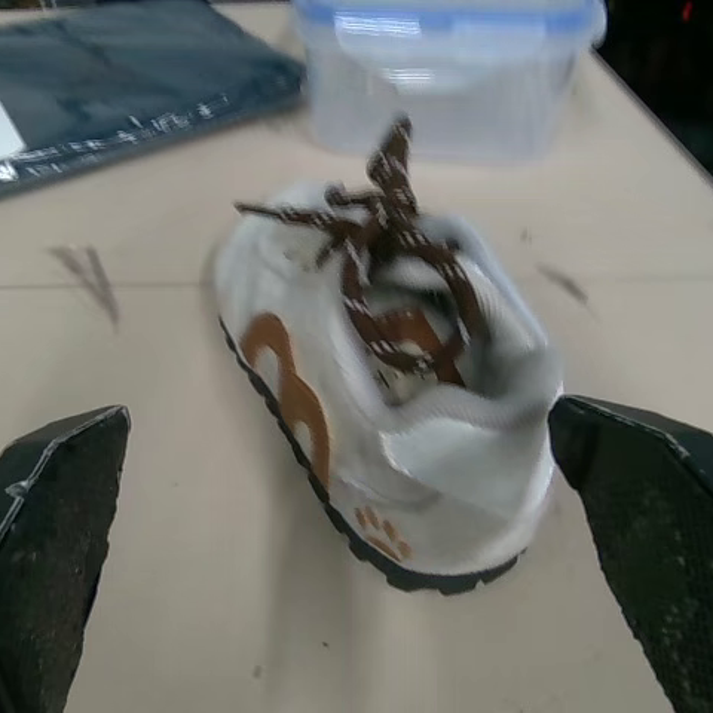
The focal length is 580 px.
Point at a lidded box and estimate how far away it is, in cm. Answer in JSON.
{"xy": [450, 73], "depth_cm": 25.6}
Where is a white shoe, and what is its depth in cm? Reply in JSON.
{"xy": [444, 447], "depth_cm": 12.1}
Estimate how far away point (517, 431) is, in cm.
11.8
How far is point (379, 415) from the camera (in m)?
0.128
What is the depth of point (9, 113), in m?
0.315
